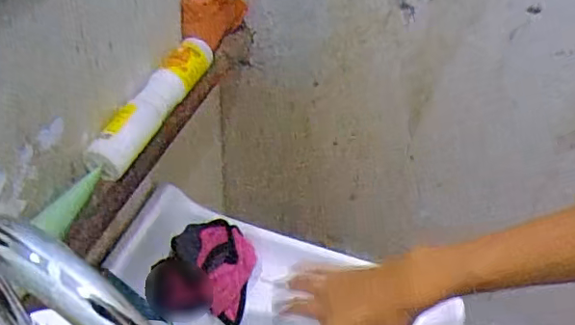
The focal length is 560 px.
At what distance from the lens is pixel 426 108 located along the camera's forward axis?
74.9 cm

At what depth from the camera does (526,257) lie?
1.409 feet

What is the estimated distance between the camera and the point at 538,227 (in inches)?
16.96

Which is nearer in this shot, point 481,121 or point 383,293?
point 383,293

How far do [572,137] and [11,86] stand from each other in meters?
0.613

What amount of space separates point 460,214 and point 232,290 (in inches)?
14.09

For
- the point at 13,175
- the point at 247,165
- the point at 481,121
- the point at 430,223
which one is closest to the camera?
the point at 13,175

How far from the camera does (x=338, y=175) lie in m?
0.898

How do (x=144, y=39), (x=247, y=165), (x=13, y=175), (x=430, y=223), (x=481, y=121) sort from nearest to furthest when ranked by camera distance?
1. (x=13, y=175)
2. (x=144, y=39)
3. (x=481, y=121)
4. (x=430, y=223)
5. (x=247, y=165)

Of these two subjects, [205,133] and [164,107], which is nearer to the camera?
[164,107]

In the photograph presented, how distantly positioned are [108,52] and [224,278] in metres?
0.286

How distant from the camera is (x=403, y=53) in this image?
705mm

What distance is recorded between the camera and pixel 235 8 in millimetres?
695

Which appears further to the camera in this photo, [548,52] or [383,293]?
[548,52]

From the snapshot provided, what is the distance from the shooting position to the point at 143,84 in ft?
1.923

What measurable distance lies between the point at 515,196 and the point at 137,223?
0.502m

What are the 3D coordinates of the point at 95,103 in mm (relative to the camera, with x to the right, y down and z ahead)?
(-180, -55, 528)

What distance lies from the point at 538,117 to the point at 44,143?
54.8 centimetres

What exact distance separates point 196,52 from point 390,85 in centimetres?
26.6

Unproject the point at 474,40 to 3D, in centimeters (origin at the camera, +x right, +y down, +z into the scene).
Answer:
(21.5, -14.1, 64.7)

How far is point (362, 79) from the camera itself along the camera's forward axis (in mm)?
749

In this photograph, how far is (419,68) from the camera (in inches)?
28.13

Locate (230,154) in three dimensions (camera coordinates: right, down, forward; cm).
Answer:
(-9.5, -1.3, 93.7)
